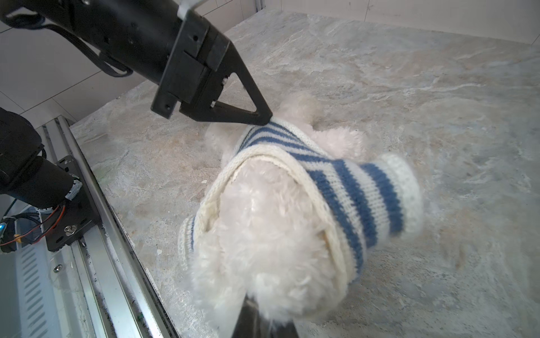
- What's farther from the viewpoint: the surface at (141, 218) or the surface at (261, 84)?
- the surface at (261, 84)
- the depth at the surface at (72, 107)? Round it.
- 0.51 m
- How far into the scene is the rail seen at (117, 278), counting from the camera? Round it.
- 0.24 m
- Tell me how far it is between the rail seen at (117, 278) and the surface at (51, 20). Round it.
- 0.25 m
